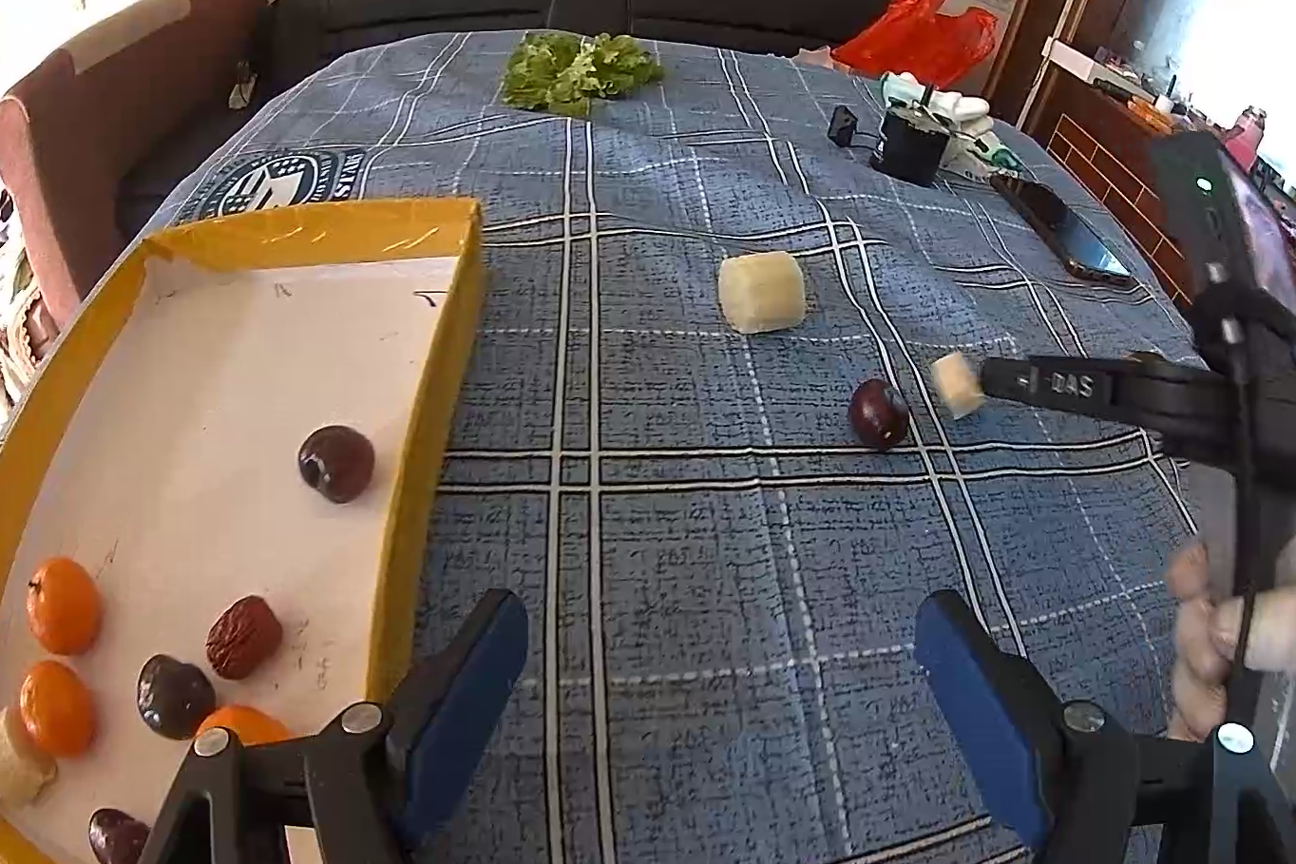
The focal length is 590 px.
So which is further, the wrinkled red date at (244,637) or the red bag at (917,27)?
The red bag, I'd say.
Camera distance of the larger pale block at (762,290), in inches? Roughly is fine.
The depth is 10 inches.
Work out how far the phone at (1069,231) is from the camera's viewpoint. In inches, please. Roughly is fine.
Depth: 16 inches.
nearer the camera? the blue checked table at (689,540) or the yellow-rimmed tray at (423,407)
Looks like the yellow-rimmed tray.
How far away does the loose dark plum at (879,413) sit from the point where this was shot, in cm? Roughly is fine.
The loose dark plum at (879,413) sits about 24 centimetres away.
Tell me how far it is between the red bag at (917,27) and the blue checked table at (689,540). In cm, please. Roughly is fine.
120 centimetres
